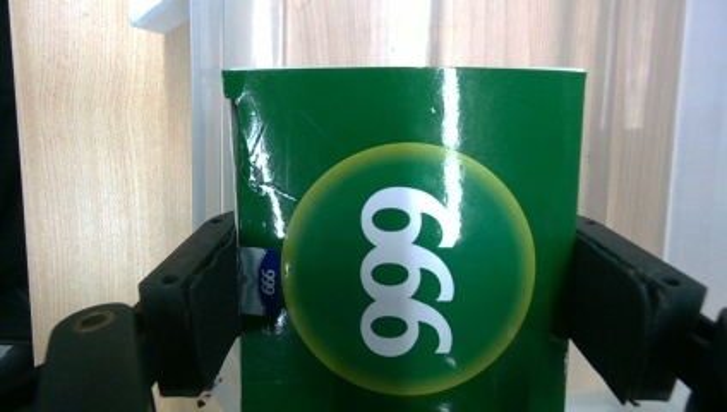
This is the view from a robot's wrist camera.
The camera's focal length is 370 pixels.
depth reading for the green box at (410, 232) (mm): 77
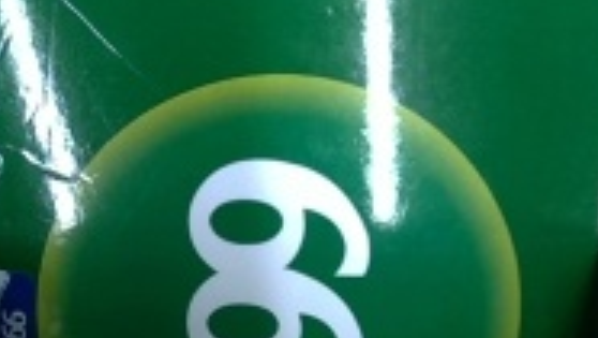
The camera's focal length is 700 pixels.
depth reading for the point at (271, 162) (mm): 77
